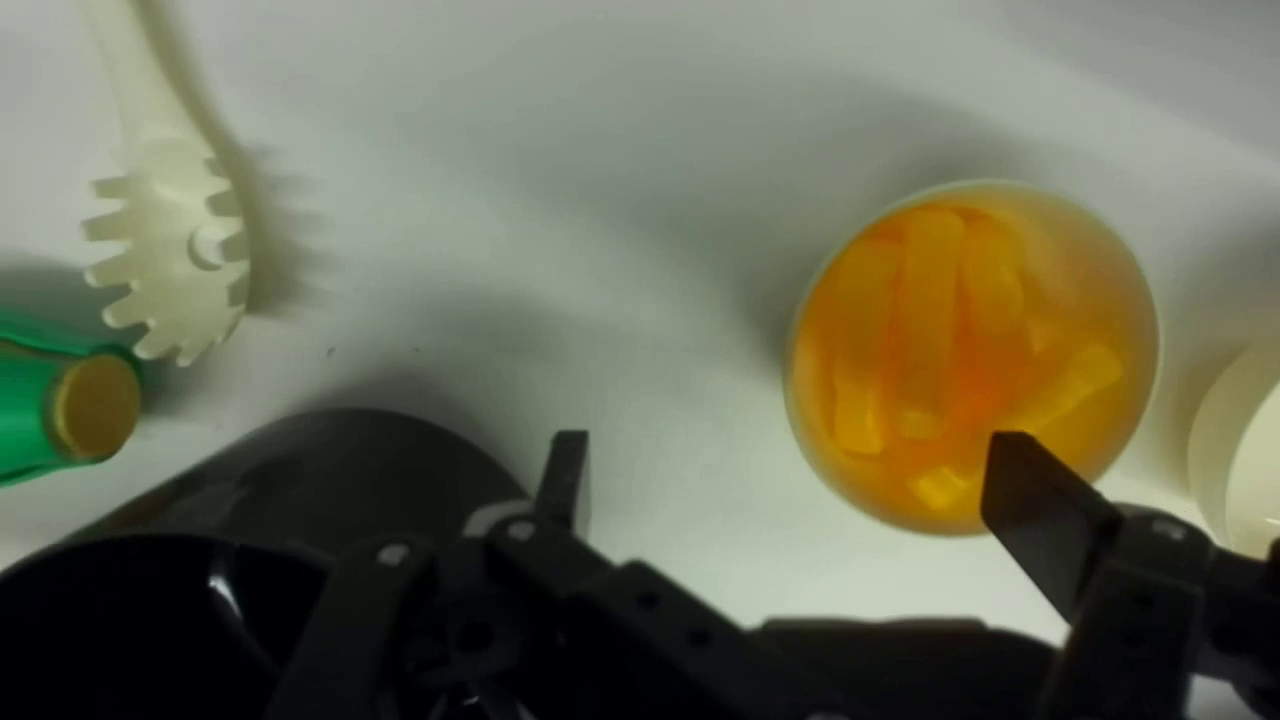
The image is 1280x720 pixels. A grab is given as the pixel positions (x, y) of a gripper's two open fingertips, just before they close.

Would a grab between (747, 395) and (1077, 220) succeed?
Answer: Yes

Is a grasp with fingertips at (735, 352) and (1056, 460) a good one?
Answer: Yes

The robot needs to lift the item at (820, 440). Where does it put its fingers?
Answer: [[865, 166], [1028, 459]]

